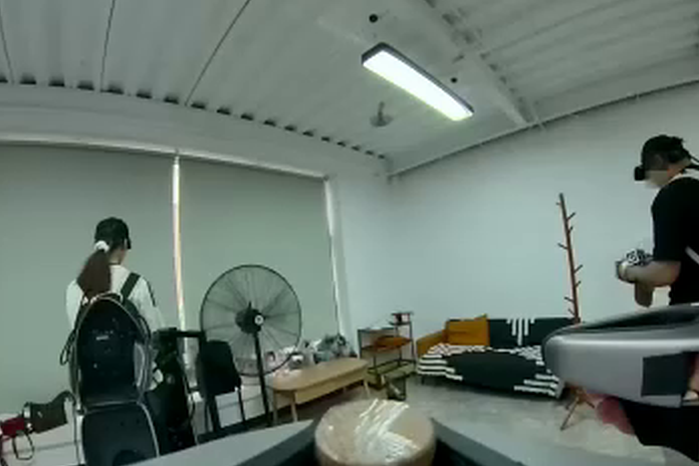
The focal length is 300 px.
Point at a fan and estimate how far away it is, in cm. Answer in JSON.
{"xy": [252, 304], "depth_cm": 205.8}
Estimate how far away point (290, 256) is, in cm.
322.1
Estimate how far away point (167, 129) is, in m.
2.186
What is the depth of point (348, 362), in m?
2.963
